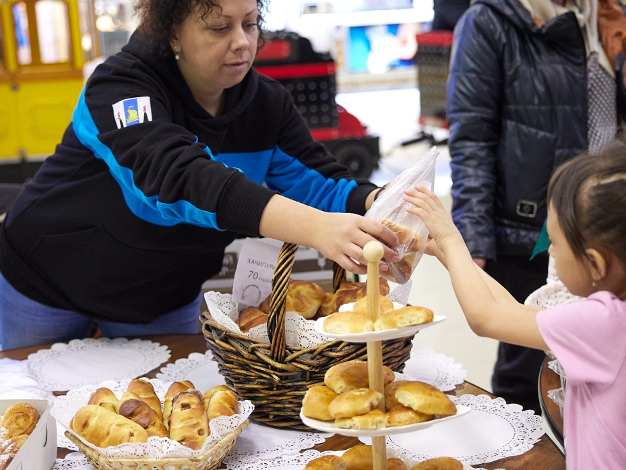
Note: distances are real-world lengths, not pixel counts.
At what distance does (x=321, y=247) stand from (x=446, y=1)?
6.32 m

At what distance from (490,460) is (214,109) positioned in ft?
3.31

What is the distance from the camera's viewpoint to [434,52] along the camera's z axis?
25.2 feet

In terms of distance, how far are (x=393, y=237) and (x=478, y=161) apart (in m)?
1.17

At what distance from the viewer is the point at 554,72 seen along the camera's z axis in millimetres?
2302

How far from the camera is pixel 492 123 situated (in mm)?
2403

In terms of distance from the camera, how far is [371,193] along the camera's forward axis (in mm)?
1821

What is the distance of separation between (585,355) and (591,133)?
144 centimetres

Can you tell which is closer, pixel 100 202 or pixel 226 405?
pixel 226 405

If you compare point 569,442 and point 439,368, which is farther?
point 439,368

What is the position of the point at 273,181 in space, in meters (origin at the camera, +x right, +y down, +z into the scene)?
(-0.10, -0.13, 2.04)

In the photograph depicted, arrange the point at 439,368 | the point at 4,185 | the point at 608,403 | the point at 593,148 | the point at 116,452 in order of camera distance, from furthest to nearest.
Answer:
the point at 4,185 > the point at 593,148 > the point at 439,368 > the point at 116,452 > the point at 608,403

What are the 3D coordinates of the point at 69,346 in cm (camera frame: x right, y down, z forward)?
(-61, 28, 203)

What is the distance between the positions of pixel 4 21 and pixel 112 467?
228 inches

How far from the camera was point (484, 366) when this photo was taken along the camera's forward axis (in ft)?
12.1

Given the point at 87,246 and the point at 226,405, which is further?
the point at 87,246

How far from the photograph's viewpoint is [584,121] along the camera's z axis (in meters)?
2.33

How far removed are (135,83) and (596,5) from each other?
1.48 metres

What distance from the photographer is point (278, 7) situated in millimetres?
11587

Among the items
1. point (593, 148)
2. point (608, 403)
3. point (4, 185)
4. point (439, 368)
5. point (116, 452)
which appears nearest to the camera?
point (608, 403)

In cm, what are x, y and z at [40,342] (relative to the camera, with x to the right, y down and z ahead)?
(-71, 28, 212)

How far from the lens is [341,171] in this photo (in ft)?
6.59

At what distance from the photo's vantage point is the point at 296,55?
622 centimetres
